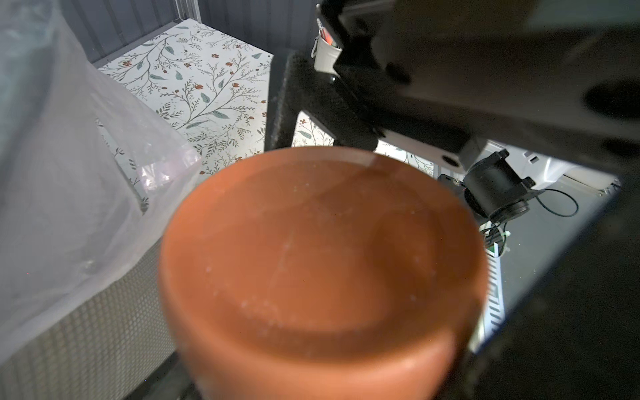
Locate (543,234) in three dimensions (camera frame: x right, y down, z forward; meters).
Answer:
(0.477, 0.070, 0.477)

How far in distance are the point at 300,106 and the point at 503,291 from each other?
475mm

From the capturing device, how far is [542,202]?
0.53 meters

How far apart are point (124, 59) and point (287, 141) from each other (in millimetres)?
589

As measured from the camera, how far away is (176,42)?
0.53 metres

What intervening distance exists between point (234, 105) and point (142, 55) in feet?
0.76

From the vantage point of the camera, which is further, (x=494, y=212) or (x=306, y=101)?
(x=494, y=212)

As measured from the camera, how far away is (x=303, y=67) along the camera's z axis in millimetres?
91

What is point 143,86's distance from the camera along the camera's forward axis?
1.441 ft

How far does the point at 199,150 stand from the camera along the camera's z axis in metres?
0.39

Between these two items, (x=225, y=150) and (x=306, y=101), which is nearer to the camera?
(x=306, y=101)

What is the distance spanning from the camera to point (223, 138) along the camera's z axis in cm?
42.0

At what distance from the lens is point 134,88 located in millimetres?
433

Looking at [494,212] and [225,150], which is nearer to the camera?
[494,212]

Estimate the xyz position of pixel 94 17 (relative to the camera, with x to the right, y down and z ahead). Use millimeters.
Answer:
(-439, -331, 435)

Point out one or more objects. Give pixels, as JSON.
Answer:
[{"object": "clear plastic liner", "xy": [69, 155]}]

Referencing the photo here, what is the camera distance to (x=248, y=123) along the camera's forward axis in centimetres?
45.3

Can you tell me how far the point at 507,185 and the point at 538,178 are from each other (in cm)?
3.1
